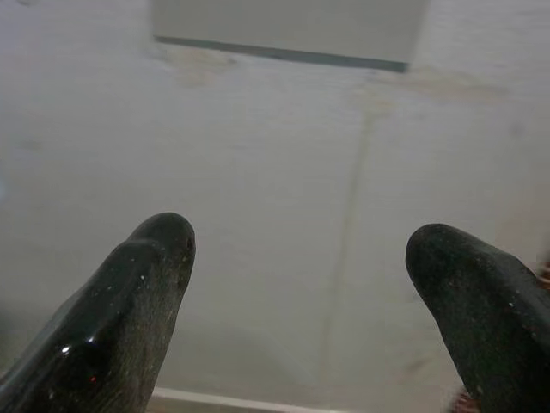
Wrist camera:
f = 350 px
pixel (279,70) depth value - 430 millimeters
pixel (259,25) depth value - 401 millimeters
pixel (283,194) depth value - 525 millimeters
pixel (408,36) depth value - 406 millimeters
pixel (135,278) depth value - 67 millimeters
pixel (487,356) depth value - 70 millimeters
